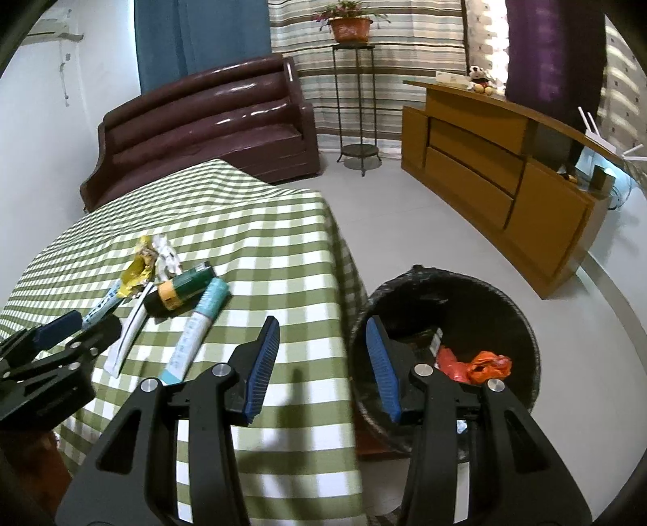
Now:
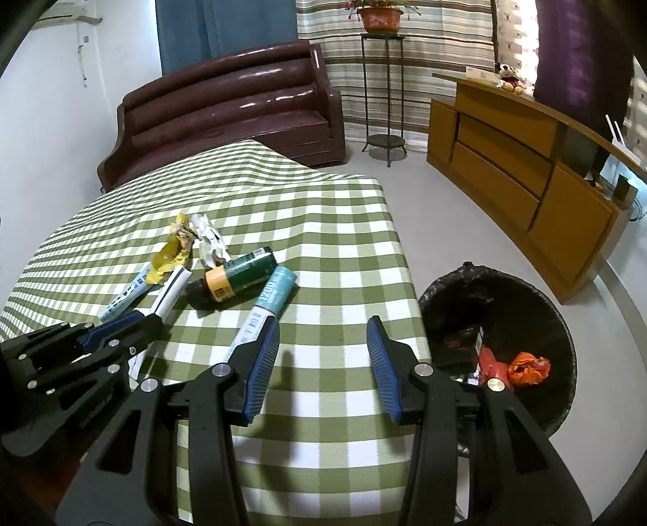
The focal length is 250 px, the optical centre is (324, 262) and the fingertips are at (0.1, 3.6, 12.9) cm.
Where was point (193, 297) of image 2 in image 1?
[150, 307]
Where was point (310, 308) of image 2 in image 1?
[240, 312]
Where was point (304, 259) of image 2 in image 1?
[240, 270]
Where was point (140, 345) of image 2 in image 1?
[100, 346]
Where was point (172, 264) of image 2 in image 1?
[138, 279]
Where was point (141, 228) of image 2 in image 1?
[115, 248]
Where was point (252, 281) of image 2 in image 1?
[195, 291]
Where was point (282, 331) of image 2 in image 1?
[214, 333]
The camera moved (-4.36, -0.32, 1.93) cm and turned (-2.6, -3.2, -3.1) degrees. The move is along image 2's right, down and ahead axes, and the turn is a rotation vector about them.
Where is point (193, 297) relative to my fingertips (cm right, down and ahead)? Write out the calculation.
Same point in image 1: (150, 307)
Lens distortion: too large to triangulate
Depth ≈ 15.2 cm
Right of the camera ≈ -8.9 cm
Down from the camera ≈ 2.4 cm
Offset = (right, down, depth) − fingertips = (-8.9, 2.4, 15.2) − (0.1, 3.6, 12.9) = (-9.0, -1.2, 2.3) cm
Would the fingertips close on that exact spot? no
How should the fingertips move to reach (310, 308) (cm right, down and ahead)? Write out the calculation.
Same point in image 1: (240, 312)
Lens distortion: too large to triangulate
Depth ≈ 15.5 cm
Right of the camera = (x − centre x) × depth / focal length = (310 − 324) × 15.5 / 250 = -0.9 cm
Down from the camera = (y − centre y) × depth / focal length = (308 − 262) × 15.5 / 250 = 2.9 cm
Offset = (right, down, depth) − fingertips = (-0.9, 2.9, 15.5) − (0.1, 3.6, 12.9) = (-1.0, -0.7, 2.6) cm
Would the fingertips close on that exact spot? no
